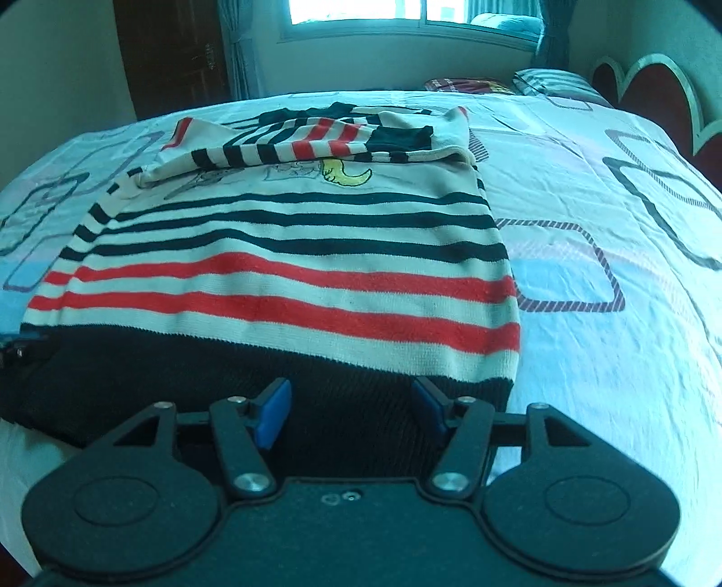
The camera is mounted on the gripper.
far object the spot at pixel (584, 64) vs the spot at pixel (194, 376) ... spot at pixel (584, 64)
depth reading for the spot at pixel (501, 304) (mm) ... 189
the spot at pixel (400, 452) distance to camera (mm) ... 140
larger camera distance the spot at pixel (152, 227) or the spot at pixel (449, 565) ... spot at pixel (152, 227)
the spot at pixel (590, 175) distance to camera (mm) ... 325
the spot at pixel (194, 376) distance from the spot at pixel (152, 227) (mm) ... 185
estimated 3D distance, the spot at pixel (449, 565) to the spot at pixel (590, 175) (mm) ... 454
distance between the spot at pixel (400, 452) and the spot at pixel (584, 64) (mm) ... 2404
